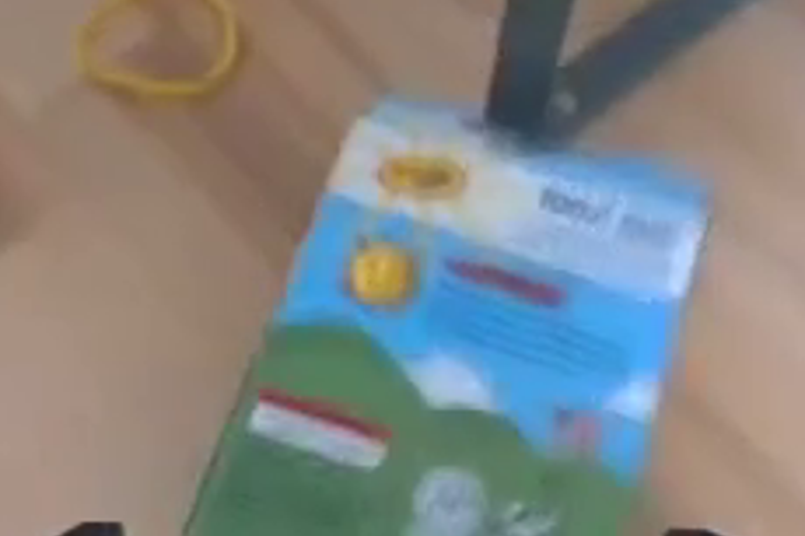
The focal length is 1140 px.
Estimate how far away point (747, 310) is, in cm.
24.2
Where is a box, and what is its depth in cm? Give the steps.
Position in the image: (421, 485)
Opposite edges: (278, 318), (650, 443)
Size in the image = sqrt((650 - 278)^2 + (443 - 318)^2) = 392 px
Real size: about 7.1 cm
Depth = focal length * real size / size in the image = 1140 * 7.1 / 392 = 20.6 cm
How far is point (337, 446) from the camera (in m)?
0.20
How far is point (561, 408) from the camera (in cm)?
20.5
